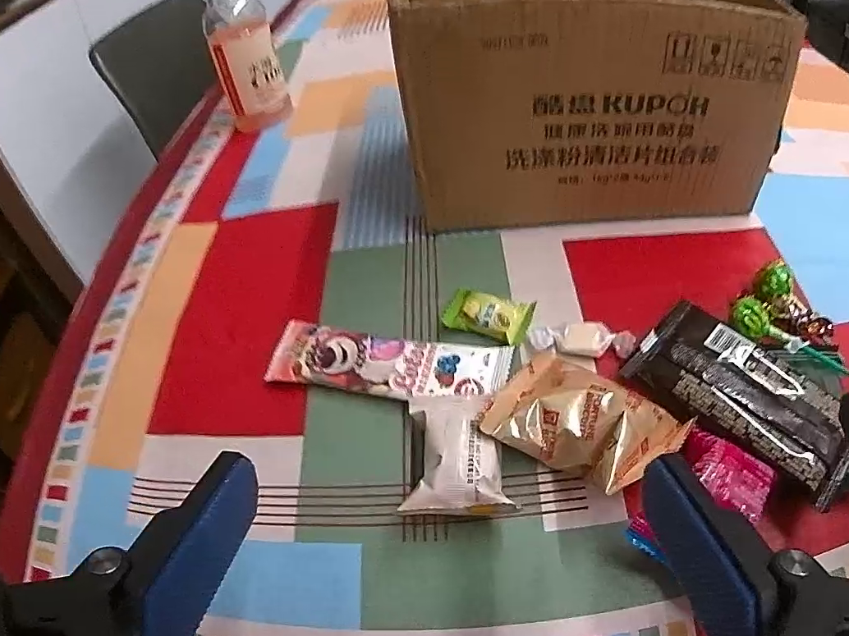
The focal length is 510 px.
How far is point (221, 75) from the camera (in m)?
0.41
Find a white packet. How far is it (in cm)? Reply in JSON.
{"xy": [461, 458], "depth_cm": 19.2}
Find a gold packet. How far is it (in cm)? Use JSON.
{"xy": [584, 425], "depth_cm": 19.0}
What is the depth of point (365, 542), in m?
0.20
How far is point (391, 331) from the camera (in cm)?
27.3
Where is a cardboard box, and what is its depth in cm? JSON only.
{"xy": [570, 84], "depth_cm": 23.3}
